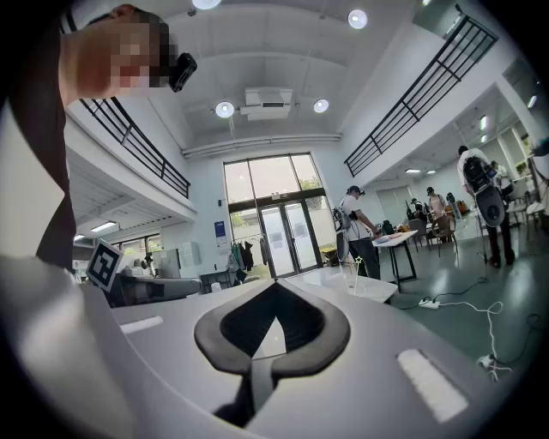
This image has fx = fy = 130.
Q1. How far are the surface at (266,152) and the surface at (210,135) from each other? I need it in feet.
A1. 7.3 ft.

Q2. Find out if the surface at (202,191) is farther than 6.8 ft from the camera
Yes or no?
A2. Yes.

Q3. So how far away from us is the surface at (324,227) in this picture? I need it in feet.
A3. 13.8 ft.

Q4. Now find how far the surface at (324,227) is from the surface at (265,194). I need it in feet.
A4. 7.5 ft.

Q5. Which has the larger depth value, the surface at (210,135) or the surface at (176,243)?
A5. The surface at (210,135).

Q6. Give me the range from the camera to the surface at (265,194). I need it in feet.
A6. 13.9 ft.

